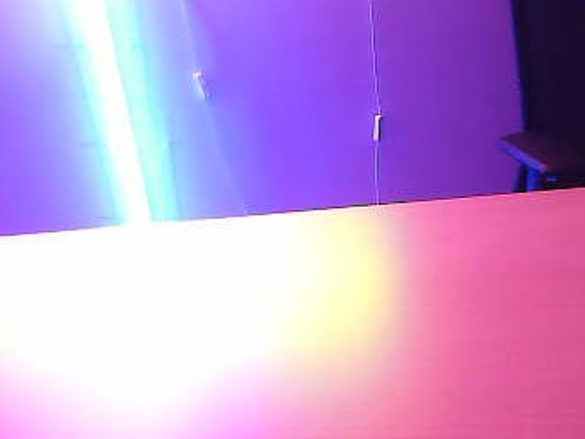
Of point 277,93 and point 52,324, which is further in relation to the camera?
point 277,93

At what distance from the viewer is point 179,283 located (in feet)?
2.058

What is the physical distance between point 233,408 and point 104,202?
1.710 meters

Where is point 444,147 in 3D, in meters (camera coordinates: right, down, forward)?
(0.381, -0.181, 1.956)

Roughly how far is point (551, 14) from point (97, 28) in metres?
1.045

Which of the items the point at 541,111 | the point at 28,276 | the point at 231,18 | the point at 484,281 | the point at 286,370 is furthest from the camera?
the point at 231,18

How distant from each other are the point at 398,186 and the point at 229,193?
437 millimetres

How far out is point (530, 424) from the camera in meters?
0.388

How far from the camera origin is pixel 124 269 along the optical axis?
0.668 meters

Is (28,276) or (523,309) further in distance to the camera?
(28,276)

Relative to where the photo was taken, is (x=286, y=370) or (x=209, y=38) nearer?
(x=286, y=370)

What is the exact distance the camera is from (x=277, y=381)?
0.463 m

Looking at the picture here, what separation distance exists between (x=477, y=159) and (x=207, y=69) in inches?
27.66

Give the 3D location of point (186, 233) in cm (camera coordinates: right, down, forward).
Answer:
(-9.8, 1.3, 73.9)

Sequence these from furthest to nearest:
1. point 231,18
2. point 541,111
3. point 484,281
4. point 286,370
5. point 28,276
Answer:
point 231,18
point 541,111
point 28,276
point 484,281
point 286,370

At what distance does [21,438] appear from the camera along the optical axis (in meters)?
0.445

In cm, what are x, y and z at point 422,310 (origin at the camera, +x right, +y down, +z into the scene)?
(8.8, 6.2, 52.4)

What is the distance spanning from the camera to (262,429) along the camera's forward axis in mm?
418

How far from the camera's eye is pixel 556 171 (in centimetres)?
123.7

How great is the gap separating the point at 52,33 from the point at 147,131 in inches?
12.04

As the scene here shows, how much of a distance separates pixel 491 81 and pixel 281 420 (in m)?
1.615

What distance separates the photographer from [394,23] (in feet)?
6.185

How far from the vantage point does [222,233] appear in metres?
0.726
